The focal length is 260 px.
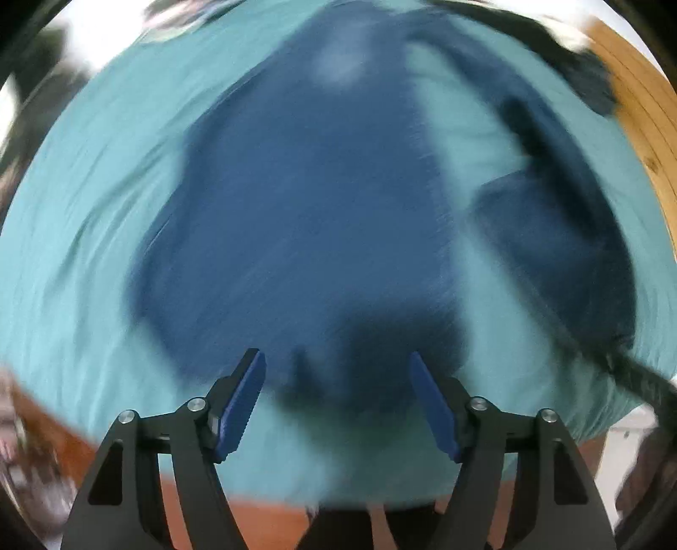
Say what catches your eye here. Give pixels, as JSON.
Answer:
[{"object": "wooden board", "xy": [648, 127]}, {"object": "dark blue garment", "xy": [296, 203]}, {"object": "teal sheet", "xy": [85, 237]}]

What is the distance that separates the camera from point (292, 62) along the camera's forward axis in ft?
0.603
